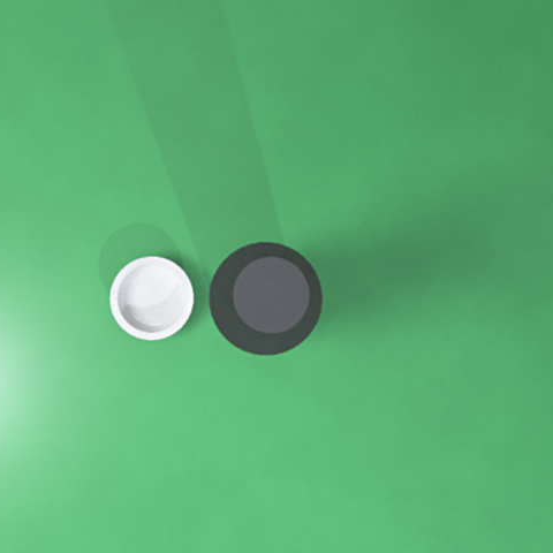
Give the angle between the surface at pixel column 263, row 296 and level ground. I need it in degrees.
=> 0 degrees.
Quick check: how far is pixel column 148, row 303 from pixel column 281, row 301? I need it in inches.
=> 7 inches.
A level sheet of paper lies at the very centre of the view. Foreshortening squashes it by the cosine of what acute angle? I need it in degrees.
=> 5 degrees.
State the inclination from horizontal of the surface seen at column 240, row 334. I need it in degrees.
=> 68 degrees.
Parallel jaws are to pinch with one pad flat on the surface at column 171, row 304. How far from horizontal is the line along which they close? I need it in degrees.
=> 90 degrees.
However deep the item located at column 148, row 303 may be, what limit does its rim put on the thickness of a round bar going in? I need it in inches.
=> 2 inches.
